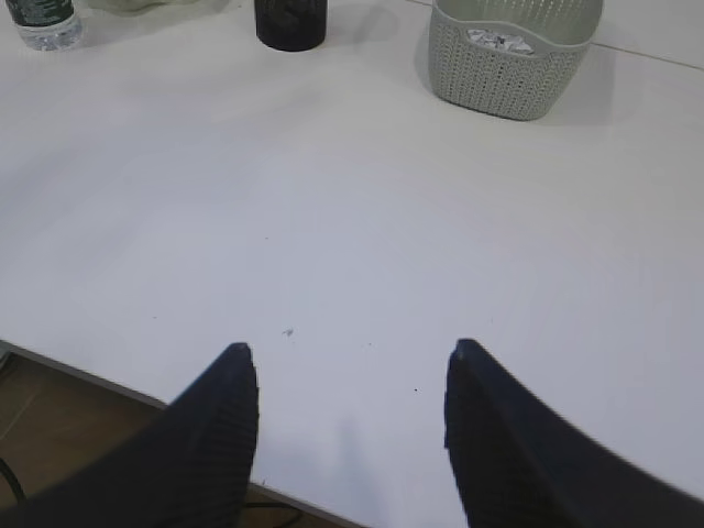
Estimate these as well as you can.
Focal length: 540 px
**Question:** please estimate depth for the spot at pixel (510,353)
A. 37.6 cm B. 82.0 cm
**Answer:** A.

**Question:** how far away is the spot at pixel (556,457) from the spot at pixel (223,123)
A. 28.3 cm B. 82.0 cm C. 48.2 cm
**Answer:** C.

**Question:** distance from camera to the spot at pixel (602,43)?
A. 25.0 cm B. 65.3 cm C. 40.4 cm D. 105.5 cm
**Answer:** B.

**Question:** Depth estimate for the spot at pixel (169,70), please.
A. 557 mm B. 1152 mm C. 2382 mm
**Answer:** A.

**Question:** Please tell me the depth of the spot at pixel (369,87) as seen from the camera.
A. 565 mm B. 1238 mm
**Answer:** A.

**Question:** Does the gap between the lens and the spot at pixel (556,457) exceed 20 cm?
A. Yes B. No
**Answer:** B.

